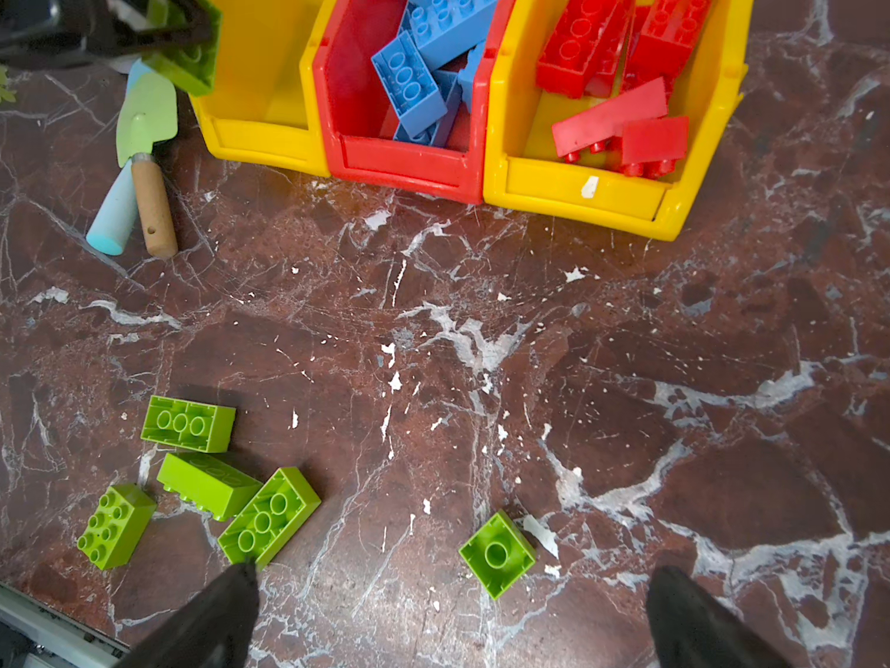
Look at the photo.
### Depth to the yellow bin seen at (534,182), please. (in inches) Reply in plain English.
The yellow bin seen at (534,182) sits 10 in from the camera.

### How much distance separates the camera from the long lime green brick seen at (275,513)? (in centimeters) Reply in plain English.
The estimated depth of the long lime green brick seen at (275,513) from the camera is 27 cm.

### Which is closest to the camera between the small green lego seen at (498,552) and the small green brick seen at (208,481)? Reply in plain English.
Comparing the small green lego seen at (498,552) and the small green brick seen at (208,481), the smaller distance from the camera belongs to the small green lego.

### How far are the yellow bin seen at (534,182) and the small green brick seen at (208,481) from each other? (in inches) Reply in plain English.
A straight line from the yellow bin seen at (534,182) to the small green brick seen at (208,481) would be 11 in long.

